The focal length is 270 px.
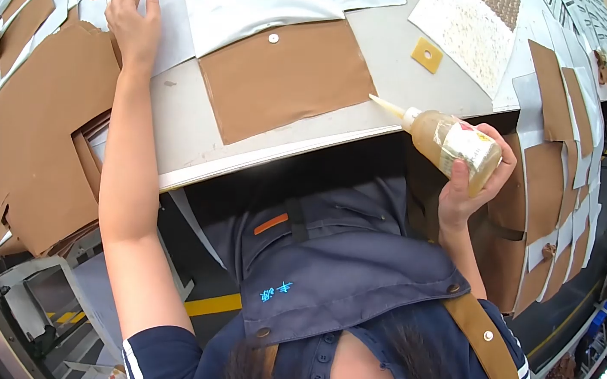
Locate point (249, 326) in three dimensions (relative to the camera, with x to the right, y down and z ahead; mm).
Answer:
(-53, 139, 238)

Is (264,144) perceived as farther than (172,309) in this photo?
Yes

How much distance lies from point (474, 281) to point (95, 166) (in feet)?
1.954

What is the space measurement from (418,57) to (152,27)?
0.352 metres

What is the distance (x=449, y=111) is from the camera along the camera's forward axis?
12.94 inches

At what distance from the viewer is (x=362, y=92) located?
0.316 m

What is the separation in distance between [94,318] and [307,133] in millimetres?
668

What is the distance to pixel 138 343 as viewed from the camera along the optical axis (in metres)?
0.189

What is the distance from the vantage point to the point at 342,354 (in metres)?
0.213

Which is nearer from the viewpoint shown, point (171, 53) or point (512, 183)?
point (171, 53)

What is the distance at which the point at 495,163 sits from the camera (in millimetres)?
210

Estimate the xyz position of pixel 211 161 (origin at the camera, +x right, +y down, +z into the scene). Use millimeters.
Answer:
(-114, -35, 314)

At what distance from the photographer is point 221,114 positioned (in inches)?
12.09

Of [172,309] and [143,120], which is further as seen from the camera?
[143,120]

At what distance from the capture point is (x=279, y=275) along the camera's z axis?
299 mm

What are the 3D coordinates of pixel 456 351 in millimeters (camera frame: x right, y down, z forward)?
(141, 141, 173)

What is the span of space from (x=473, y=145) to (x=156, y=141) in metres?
0.370

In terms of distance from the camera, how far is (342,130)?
320 millimetres

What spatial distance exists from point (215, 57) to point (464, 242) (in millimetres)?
418

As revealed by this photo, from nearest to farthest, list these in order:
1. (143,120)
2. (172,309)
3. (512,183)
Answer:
(172,309) → (143,120) → (512,183)

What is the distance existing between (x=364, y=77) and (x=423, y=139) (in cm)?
11.4

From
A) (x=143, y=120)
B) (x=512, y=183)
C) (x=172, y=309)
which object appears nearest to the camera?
(x=172, y=309)

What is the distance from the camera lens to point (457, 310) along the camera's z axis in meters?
0.214
